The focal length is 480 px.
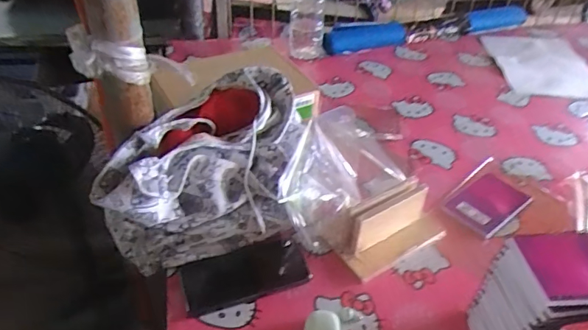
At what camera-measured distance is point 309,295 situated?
60.8cm

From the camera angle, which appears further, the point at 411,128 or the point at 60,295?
the point at 60,295

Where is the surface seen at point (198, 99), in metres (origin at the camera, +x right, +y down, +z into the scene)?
(-0.139, -0.096, 0.691)

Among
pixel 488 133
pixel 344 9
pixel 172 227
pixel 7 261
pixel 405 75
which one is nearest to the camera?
pixel 172 227

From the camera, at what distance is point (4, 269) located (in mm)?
1444

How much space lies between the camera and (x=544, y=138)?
0.907 m

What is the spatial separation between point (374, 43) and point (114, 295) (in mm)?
1066

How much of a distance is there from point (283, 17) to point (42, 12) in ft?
2.073

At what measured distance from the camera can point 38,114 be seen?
94.3 centimetres

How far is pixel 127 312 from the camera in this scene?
1470 millimetres

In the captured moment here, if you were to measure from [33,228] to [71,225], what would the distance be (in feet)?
0.390

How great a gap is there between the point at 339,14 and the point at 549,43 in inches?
21.91

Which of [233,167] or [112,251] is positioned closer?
[233,167]

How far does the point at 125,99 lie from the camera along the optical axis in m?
0.604

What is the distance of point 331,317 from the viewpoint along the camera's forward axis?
57.0cm

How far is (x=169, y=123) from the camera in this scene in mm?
631

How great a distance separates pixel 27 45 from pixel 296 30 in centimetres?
79.4

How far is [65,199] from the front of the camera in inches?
40.36

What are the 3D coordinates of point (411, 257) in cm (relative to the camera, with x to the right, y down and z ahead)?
(16.5, 13.0, 66.5)

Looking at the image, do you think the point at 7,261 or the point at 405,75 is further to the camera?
the point at 7,261

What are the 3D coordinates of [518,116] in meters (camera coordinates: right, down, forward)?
(0.454, -0.098, 0.961)

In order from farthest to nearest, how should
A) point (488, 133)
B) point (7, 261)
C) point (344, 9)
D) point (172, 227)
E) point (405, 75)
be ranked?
point (7, 261) > point (344, 9) > point (405, 75) > point (488, 133) > point (172, 227)

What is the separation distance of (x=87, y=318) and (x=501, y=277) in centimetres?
133.9
